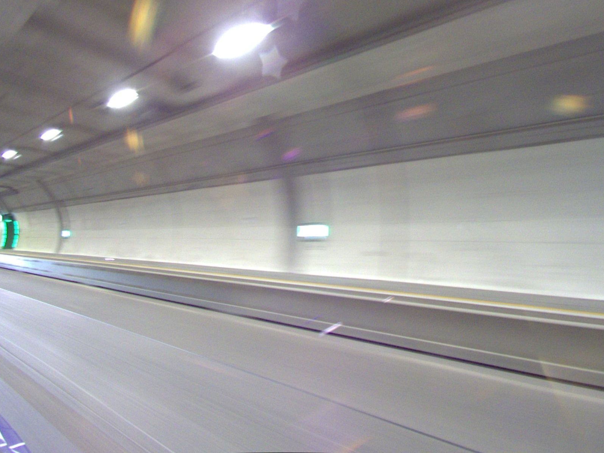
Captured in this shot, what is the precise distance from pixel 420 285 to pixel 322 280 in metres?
2.71

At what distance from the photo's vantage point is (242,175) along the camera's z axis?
12.8 metres

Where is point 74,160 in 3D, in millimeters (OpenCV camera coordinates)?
(-10304, -2926, 16639)

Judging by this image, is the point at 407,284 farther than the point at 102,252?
No

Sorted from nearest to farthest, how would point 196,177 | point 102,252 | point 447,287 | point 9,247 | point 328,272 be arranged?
1. point 447,287
2. point 328,272
3. point 196,177
4. point 102,252
5. point 9,247

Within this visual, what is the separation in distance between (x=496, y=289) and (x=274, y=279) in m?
5.69

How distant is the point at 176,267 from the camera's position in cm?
1537

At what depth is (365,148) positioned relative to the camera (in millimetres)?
9924

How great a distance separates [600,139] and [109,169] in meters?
18.0

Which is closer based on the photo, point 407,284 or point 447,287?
point 447,287

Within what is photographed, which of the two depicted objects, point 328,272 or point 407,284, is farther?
point 328,272

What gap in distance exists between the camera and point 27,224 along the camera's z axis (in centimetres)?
2830

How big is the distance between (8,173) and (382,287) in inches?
866

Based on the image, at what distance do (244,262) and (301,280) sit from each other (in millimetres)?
3050

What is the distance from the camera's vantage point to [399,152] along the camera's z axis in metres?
9.42

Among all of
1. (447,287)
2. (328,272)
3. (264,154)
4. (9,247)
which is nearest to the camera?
(447,287)

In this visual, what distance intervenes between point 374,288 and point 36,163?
1764cm

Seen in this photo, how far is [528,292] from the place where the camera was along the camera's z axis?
7.83 m

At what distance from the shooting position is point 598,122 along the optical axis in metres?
7.10

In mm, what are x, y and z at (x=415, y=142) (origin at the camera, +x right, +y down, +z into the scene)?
(2693, -1947, 9118)

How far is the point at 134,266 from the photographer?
15.9 metres

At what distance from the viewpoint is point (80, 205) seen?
70.7ft

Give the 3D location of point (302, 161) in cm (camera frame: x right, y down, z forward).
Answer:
(2, -188, 1116)
